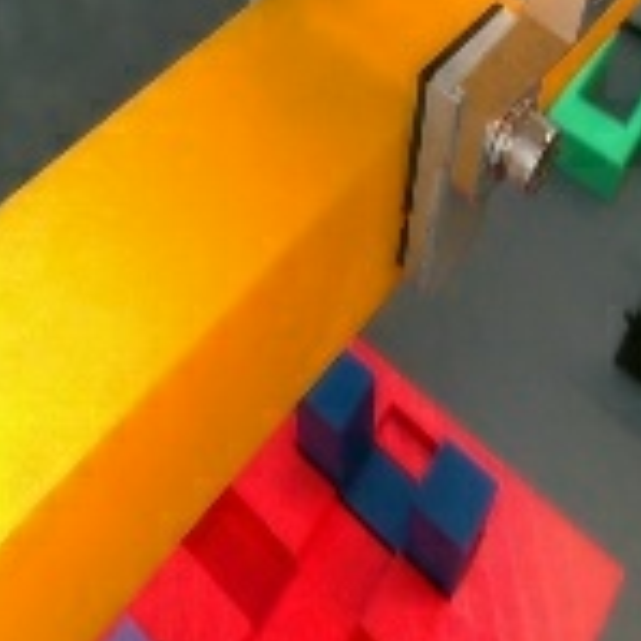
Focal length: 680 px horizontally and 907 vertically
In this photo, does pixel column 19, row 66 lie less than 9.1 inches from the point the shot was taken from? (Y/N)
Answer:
N
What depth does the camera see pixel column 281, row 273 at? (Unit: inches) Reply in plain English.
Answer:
4.5 inches.
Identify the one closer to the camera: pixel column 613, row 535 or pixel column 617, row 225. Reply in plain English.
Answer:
Should be pixel column 613, row 535.
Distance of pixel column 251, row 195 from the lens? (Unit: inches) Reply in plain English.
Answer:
About 4.6 inches from the camera.
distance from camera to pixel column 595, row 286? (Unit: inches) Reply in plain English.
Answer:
Close to 18.6 inches.
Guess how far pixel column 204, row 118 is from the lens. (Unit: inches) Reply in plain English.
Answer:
It's about 4.9 inches away.
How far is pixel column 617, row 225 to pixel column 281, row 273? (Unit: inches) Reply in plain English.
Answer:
17.5 inches
